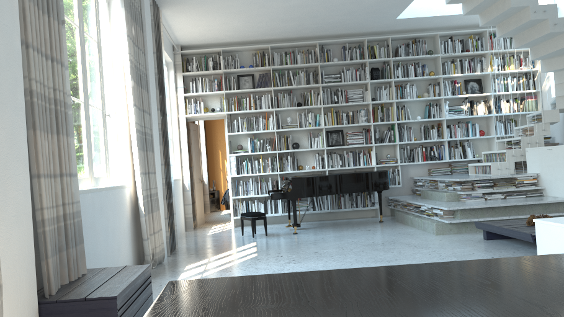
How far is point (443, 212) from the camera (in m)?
7.117
